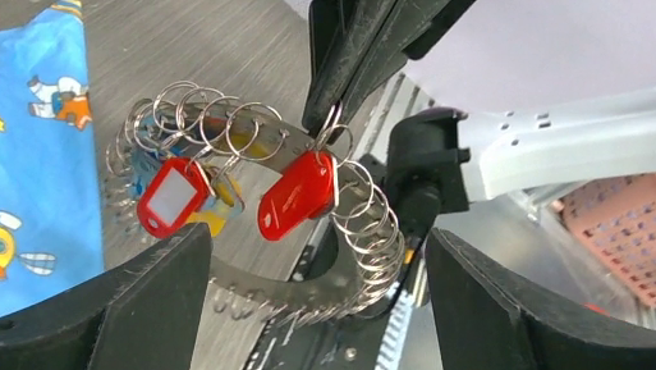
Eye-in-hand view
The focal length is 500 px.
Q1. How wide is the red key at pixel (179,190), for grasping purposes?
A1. Approximately 0.021 metres.

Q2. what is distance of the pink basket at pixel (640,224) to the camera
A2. Approximately 0.722 metres.

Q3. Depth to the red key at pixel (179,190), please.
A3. Approximately 0.200 metres.

